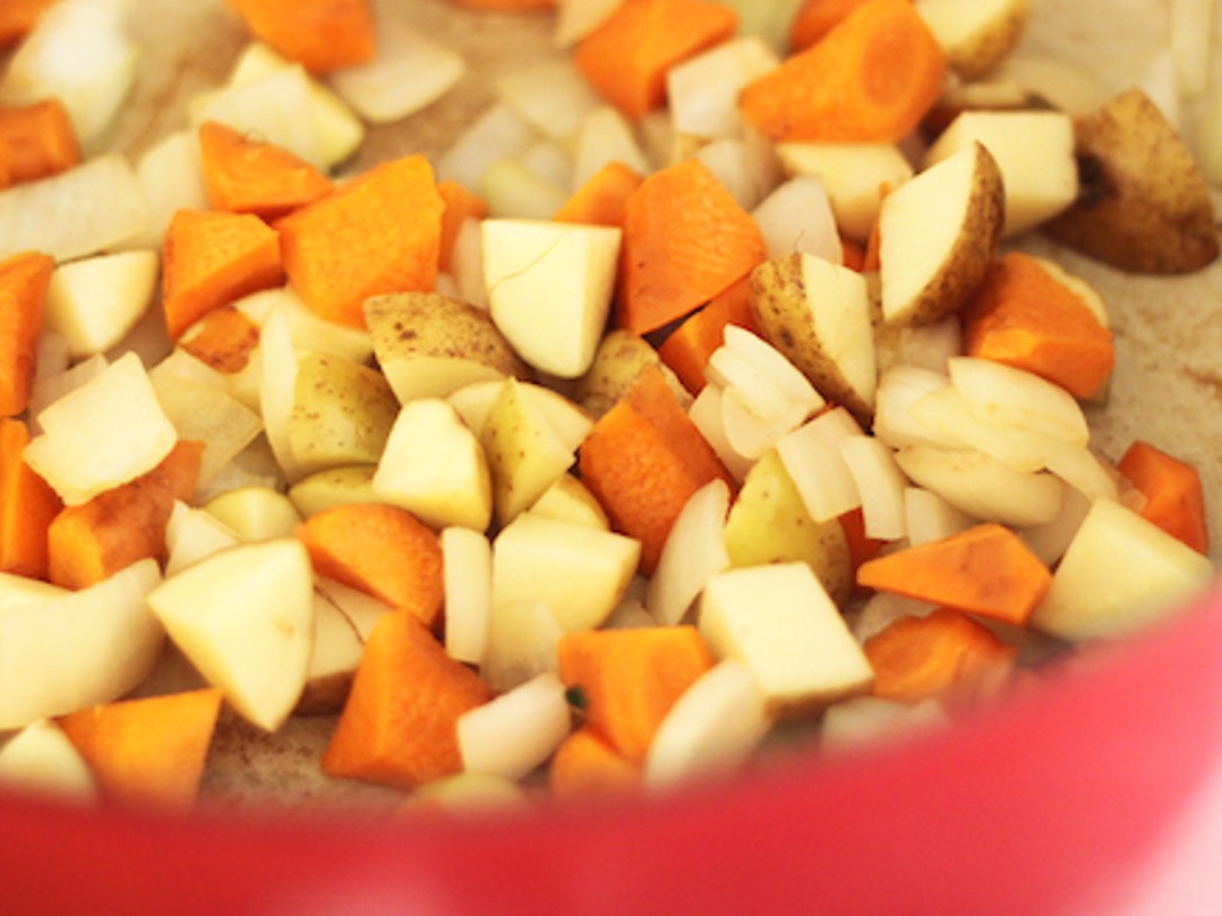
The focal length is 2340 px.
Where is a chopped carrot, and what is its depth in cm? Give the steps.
Position in the image: (853, 79)
Endpoints: (749, 122), (938, 42)
Apparent span = √((938 - 749)² + (122 - 42)²) = 205 px
Physical span ≈ 2.8 cm
Depth = focal length × physical span / apparent span = 2340 × 2.8 / 205 = 32.0 cm
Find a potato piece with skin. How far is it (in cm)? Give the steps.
Position in the image: (1137, 193)
Endpoints: (1105, 104), (1168, 272)
Apparent span = √((1168 - 1105)² + (272 - 104)²) = 179 px
Physical span ≈ 2.4 cm
Depth = focal length × physical span / apparent span = 2340 × 2.4 / 179 = 31.4 cm
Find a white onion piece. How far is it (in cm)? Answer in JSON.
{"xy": [78, 59], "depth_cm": 33.9}
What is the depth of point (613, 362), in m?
0.30
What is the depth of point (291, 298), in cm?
31.0
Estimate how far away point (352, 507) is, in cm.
28.2
